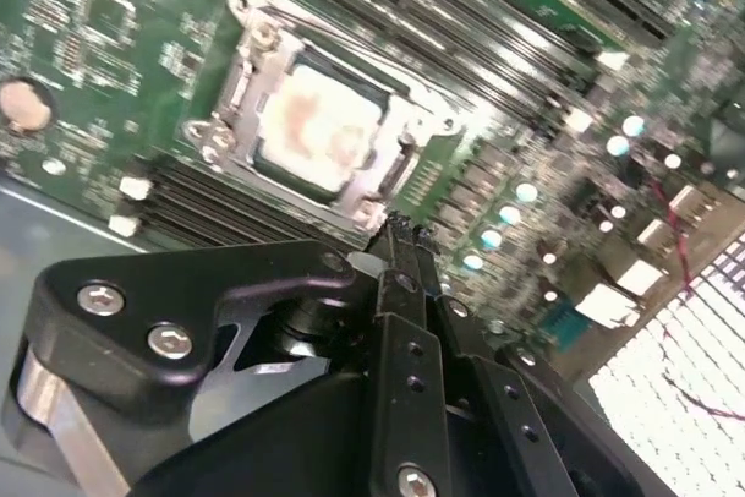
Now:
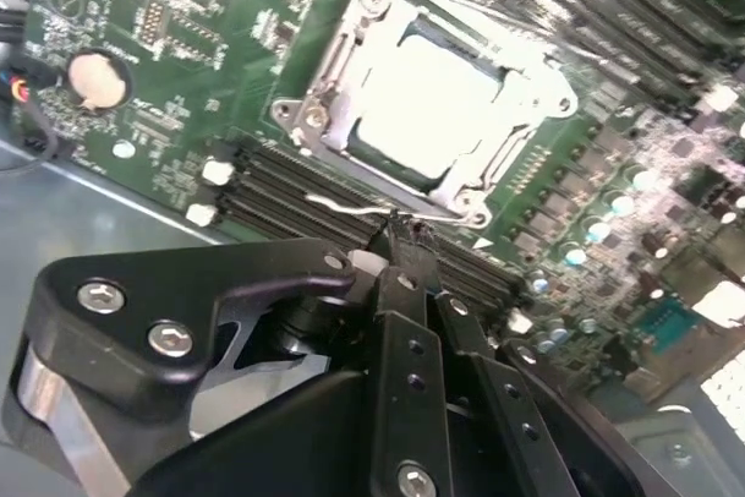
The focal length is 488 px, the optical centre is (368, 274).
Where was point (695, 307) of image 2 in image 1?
[578, 309]
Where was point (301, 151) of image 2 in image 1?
[213, 167]
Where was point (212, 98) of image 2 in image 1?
[130, 121]
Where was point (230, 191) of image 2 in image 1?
[149, 205]
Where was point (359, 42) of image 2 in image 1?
[256, 70]
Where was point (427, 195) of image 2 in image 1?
[328, 206]
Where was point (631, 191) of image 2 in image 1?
[519, 202]
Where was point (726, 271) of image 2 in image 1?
[607, 275]
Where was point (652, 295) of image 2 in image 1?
[547, 298]
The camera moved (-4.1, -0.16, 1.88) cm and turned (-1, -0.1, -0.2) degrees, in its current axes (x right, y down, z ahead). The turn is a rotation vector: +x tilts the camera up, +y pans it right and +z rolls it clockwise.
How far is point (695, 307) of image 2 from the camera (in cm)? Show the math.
Match in image 1: (578, 309)
Lens distortion: small
With the camera's turn undone = (578, 309) rotated by (1, 0.1, 0.2) degrees = (579, 301)
Parallax in x = 579 − 695 = -116 px
Pixels from centre = 579 − 368 = 211 px
Depth = (focal length × move right − pixels from centre × move ahead) / parallax = (488 × (-4.1) − 211 × 1.88) / (-116) = (-2000.8 − 396.68) / (-116) = -2397.48 / (-116) = 20.7 cm
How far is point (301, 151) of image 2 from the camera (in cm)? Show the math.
Match in image 1: (213, 167)
Lens distortion: small
With the camera's turn undone = (213, 167) rotated by (1, 0.1, 0.2) degrees = (214, 158)
Parallax in x = 214 − 301 = -87 px
Pixels from centre = 214 − 368 = -154 px
Depth = (focal length × move right − pixels from centre × move ahead) / parallax = (488 × (-4.1) − (-154) × 1.88) / (-87) = (-2000.8 − (-289.52)) / (-87) = -1711.28 / (-87) = 19.7 cm
